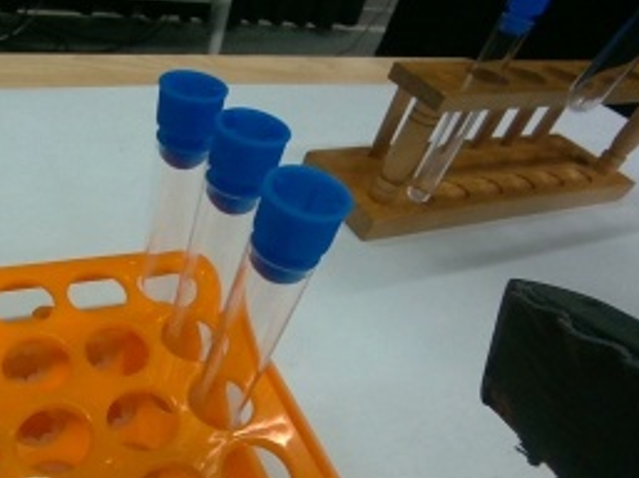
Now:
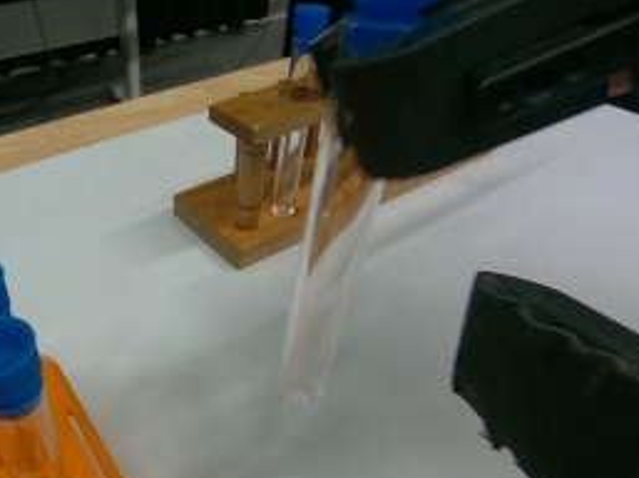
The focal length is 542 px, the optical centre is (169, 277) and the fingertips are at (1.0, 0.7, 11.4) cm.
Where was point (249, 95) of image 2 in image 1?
[433, 64]
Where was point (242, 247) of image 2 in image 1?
[374, 219]
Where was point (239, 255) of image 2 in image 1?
[369, 226]
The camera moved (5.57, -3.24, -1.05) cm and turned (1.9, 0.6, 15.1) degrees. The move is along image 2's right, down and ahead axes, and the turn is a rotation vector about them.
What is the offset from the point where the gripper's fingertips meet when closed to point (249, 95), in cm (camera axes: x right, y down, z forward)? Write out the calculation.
Match in image 1: (433, 64)
Lens distortion: small
With the camera's turn undone = (433, 64) rotated by (-1.9, -0.6, -15.1) degrees = (361, 26)
Shift in x = 361 - 249 = 112 px
Pixels from centre = 361 - 169 = 192 px
Depth = (focal length * move right - pixels from centre * move ahead) / shift = (542 * 5.57 - 192 * (-1.05)) / 112 = (3018.94 - (-201.6)) / 112 = 3220.54 / 112 = 28.8 cm
Right of the camera = (x - centre x) * depth / focal length = (249 - 169) * 28.8 / 542 = 4.3 cm
Down from the camera = (y - centre y) * depth / focal length = (95 - 277) * 28.8 / 542 = -9.7 cm
From the fingertips = (right, down, depth) - fingertips = (4.3, -9.7, 28.8) - (1.0, 0.7, 11.4) = (3.3, -10.4, 17.4) cm
Between the fingers? no
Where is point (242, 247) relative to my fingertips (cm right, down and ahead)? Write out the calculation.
Match in image 1: (374, 219)
Lens distortion: small
With the camera's turn undone = (374, 219) rotated by (-1.9, -0.6, -15.1) degrees = (347, 187)
Shift in x = 347 - 242 = 105 px
Pixels from centre = 347 - 169 = 178 px
Depth = (focal length * move right - pixels from centre * move ahead) / shift = (542 * 5.57 - 178 * (-1.05)) / 105 = (3018.94 - (-186.9)) / 105 = 3205.84 / 105 = 30.5 cm
Right of the camera = (x - centre x) * depth / focal length = (242 - 169) * 30.5 / 542 = 4.1 cm
Down from the camera = (y - centre y) * depth / focal length = (247 - 277) * 30.5 / 542 = -1.7 cm
From the fingertips = (right, down, depth) - fingertips = (4.1, -1.7, 30.5) - (1.0, 0.7, 11.4) = (3.1, -2.4, 19.1) cm
Between the fingers? no
